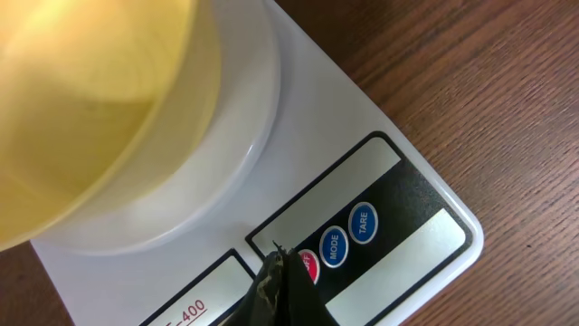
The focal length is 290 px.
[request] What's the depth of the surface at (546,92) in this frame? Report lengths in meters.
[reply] 0.127m, roughly.
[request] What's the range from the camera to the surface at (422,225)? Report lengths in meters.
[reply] Close to 0.110m.
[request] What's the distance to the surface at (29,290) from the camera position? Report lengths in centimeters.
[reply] Roughly 15.0cm from the viewpoint.
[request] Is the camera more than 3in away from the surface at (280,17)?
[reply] Yep.
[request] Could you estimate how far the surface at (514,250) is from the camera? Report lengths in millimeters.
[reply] The surface at (514,250) sits about 119mm away.
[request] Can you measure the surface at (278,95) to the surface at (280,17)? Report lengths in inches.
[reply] I get 1.5in.
